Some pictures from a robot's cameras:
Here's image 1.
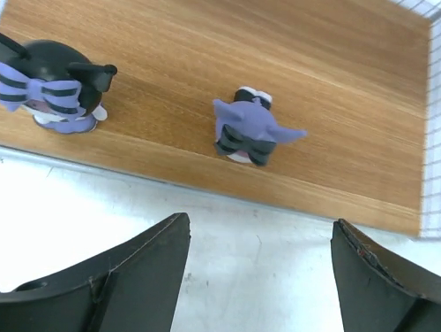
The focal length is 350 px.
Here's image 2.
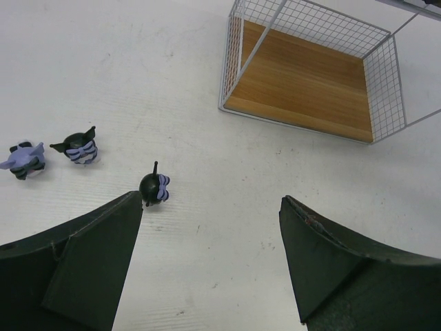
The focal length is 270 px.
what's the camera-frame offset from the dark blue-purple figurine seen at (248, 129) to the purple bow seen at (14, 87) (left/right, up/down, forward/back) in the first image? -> left by 0.085 metres, up by 0.008 metres and back by 0.051 metres
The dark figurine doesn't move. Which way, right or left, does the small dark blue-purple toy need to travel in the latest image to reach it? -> right
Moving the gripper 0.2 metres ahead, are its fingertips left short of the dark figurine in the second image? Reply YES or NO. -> NO
